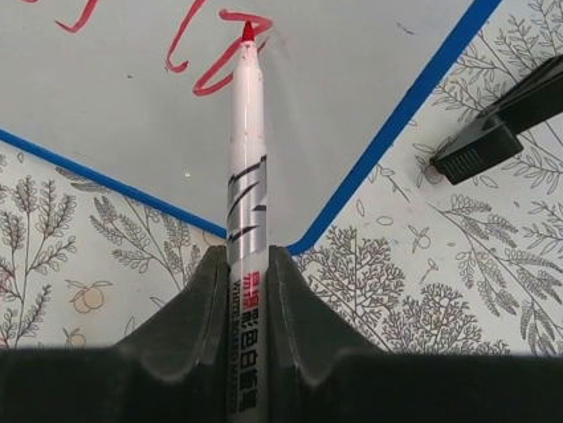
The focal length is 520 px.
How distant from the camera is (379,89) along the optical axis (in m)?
0.157

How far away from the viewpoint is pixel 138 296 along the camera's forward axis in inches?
8.90

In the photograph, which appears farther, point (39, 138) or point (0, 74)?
point (39, 138)

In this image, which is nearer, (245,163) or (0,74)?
(245,163)

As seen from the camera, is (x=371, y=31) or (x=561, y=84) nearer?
(x=371, y=31)

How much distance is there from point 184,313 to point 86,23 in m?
0.115

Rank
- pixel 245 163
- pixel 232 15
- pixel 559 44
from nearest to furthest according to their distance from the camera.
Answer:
pixel 245 163
pixel 232 15
pixel 559 44

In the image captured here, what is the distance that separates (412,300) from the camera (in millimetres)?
236

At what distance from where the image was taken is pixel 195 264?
0.745 feet

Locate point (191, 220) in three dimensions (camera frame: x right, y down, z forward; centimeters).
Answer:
(-3.9, 0.4, 22.3)

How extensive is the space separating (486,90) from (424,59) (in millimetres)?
101

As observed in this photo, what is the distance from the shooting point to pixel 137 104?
182mm

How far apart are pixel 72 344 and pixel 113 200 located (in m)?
0.065

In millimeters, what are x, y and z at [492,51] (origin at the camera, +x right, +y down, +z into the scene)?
(93, -71, 232)

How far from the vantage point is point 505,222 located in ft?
0.778

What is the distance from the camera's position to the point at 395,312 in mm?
235

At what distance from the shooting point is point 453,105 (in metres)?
0.232

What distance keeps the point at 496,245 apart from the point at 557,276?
0.032 m

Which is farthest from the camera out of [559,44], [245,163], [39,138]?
[559,44]

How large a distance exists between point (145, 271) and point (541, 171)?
0.181 metres

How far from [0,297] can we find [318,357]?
0.645ft

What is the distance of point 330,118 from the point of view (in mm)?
168

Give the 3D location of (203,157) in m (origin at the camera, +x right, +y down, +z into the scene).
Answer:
(-0.030, -0.020, 0.194)
